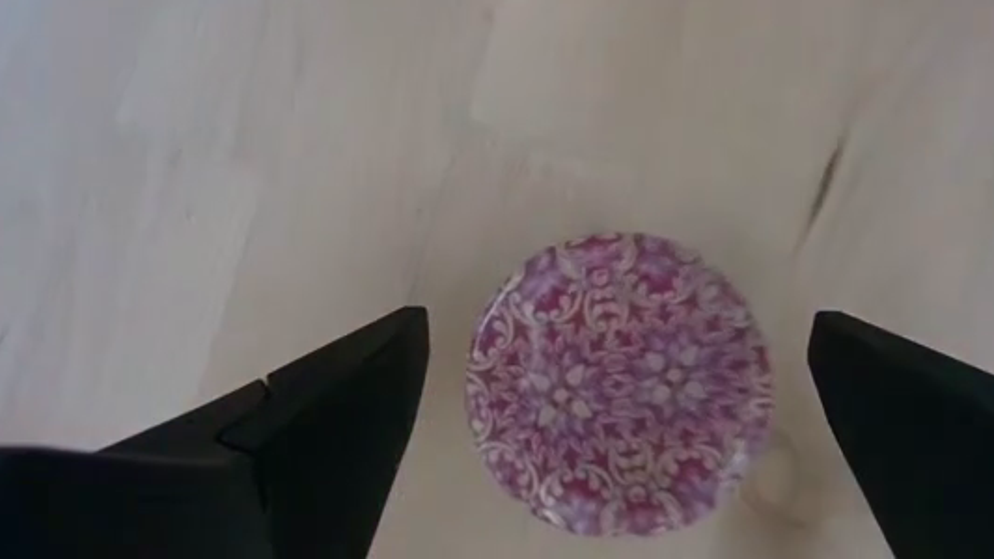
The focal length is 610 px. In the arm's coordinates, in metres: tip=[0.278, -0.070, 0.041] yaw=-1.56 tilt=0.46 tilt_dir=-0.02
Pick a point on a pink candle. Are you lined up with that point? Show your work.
Pink candle: at (620, 379)
Spot straight below the gripper: (615, 333)
Offset right in the picture ≈ 0.000 m
Offset up in the picture ≈ -0.008 m
Picture right, in the arm's axes = (cos(yaw), sin(yaw)) = (cos(-1.56), sin(-1.56)) = (0.011, -1.000)
Picture up, in the arm's axes = (-sin(yaw), cos(yaw)) = (1.000, 0.011)
Move = offset right × picture right + offset up × picture up = 0.000 × (0.011, -1.000) + (-0.008) × (1.000, 0.011) = (-0.008, 0.000) m
Target = tip + move = (0.278, -0.070) + (-0.008, 0.000) = (0.270, -0.070) m
Length of the move = √((-0.008)² + 0.000²) = 0.008 m
Lined up (within 0.02 m)? 0.008 < 0.02, so yes
